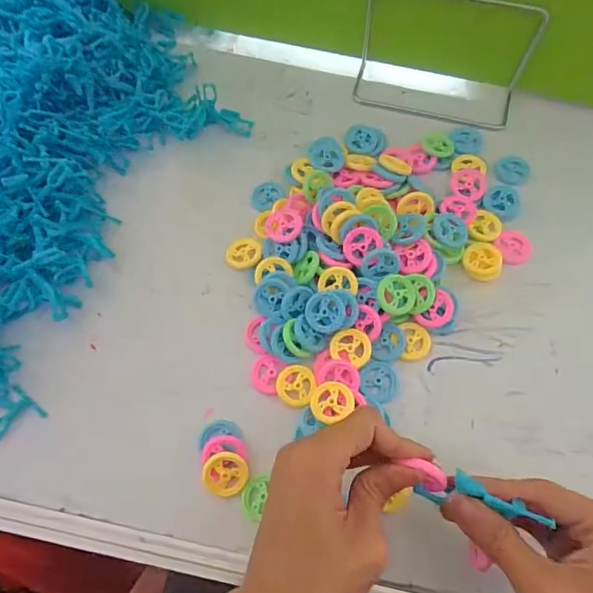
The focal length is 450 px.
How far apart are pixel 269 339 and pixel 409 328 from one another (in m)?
0.107

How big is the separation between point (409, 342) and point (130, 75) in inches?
13.74

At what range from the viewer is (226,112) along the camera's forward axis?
0.430 m

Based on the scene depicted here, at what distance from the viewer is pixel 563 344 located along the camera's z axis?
343 millimetres

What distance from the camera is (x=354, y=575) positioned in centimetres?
20.8

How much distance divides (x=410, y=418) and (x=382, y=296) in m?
0.089

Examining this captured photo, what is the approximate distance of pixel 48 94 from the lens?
1.297 feet

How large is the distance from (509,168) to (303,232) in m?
0.203

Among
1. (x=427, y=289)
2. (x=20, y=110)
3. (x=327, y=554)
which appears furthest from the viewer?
(x=20, y=110)

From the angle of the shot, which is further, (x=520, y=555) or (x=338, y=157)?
(x=338, y=157)

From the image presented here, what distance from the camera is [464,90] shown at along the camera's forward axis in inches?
17.57

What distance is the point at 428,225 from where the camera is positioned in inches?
14.20

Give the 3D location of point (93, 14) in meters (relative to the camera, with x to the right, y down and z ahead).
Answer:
(-0.196, -0.273, 0.439)

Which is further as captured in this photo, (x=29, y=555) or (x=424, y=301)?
(x=29, y=555)

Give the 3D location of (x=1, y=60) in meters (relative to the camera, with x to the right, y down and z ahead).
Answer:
(-0.269, -0.215, 0.414)

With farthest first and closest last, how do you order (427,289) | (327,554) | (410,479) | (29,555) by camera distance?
1. (29,555)
2. (427,289)
3. (410,479)
4. (327,554)

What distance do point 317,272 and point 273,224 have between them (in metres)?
0.056

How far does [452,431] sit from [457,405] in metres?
0.019

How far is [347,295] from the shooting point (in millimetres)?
334

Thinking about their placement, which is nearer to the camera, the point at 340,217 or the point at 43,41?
the point at 340,217

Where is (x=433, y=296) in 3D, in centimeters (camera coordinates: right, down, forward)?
(10.2, 0.0, 33.8)

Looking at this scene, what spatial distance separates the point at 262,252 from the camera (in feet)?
1.203

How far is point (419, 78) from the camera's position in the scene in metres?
0.460
